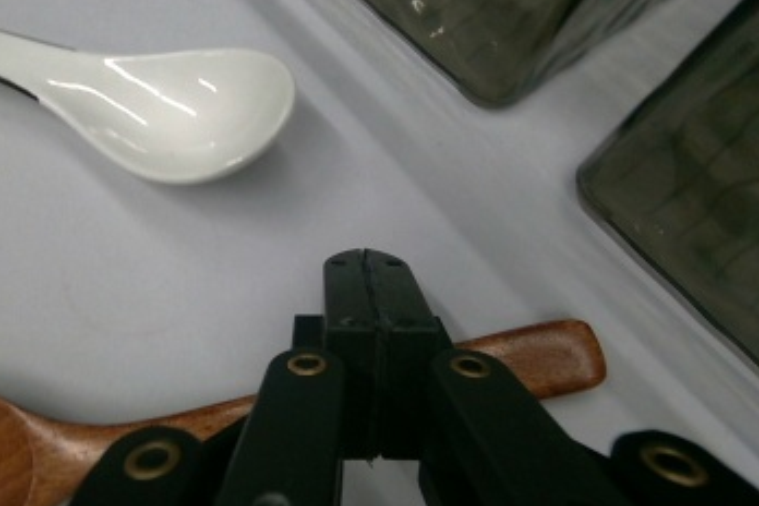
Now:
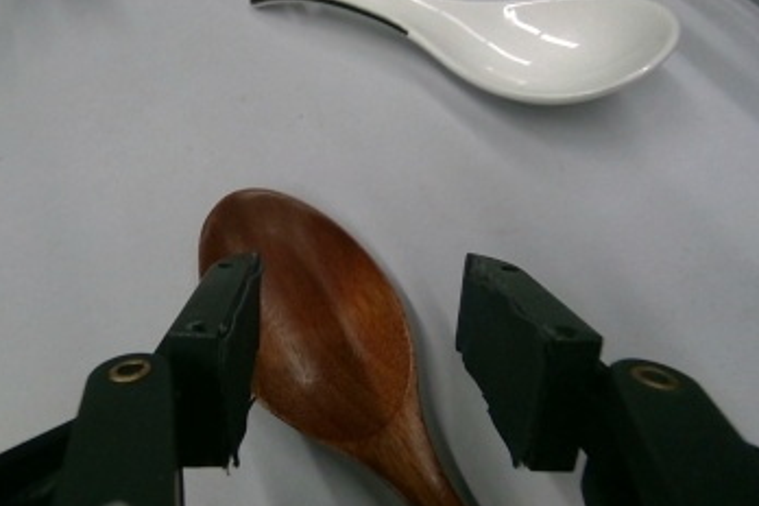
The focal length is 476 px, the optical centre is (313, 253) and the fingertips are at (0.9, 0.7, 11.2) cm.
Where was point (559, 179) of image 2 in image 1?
[216, 259]
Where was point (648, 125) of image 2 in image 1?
[307, 181]
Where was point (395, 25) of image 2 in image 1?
[23, 89]
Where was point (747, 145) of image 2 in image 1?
[392, 194]
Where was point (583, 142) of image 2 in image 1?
[242, 210]
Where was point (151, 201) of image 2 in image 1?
out of view
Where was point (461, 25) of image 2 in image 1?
[90, 87]
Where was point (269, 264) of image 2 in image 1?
out of view
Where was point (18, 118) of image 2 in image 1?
out of view
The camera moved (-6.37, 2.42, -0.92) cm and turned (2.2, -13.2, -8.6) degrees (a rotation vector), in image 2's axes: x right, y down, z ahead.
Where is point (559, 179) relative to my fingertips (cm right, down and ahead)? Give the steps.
Same point in image 1: (216, 259)
Lens distortion: small
Corrected for the turn = (216, 259) rotated by (-2.2, 13.2, 8.6) degrees = (325, 271)
Parallax in x = 325 - 559 = -234 px
Pixels from centre = 325 - 313 = 12 px
Depth = (focal length × move right - pixels from centre × move ahead) / parallax = (476 × (-6.37) - 12 × (-0.92)) / (-234) = (-3032.12 - (-11.04)) / (-234) = -3021.08 / (-234) = 12.9 cm
Right of the camera = (x - centre x) × depth / focal length = (559 - 313) × 12.9 / 476 = 6.7 cm
Down from the camera = (y - centre y) × depth / focal length = (179 - 253) × 12.9 / 476 = -2.0 cm
From the fingertips = (right, down, depth) - fingertips = (6.7, -2.0, 12.9) - (0.9, 0.7, 11.2) = (5.8, -2.7, 1.7) cm
Between the fingers? no
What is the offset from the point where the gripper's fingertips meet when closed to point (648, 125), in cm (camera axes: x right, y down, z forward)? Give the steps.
Same point in image 1: (307, 181)
Lens distortion: small
Corrected for the turn = (307, 181) rotated by (-2.2, 13.2, 8.6) degrees = (428, 206)
Parallax in x = 428 - 648 = -220 px
Pixels from centre = 428 - 313 = 115 px
Depth = (focal length × move right - pixels from centre × move ahead) / parallax = (476 × (-6.37) - 115 × (-0.92)) / (-220) = (-3032.12 - (-105.8)) / (-220) = -2926.32 / (-220) = 13.3 cm
Right of the camera = (x - centre x) × depth / focal length = (648 - 313) × 13.3 / 476 = 9.4 cm
Down from the camera = (y - centre y) × depth / focal length = (125 - 253) × 13.3 / 476 = -3.6 cm
From the fingertips = (right, down, depth) - fingertips = (9.4, -3.6, 13.3) - (0.9, 0.7, 11.2) = (8.5, -4.3, 2.1) cm
Between the fingers? no
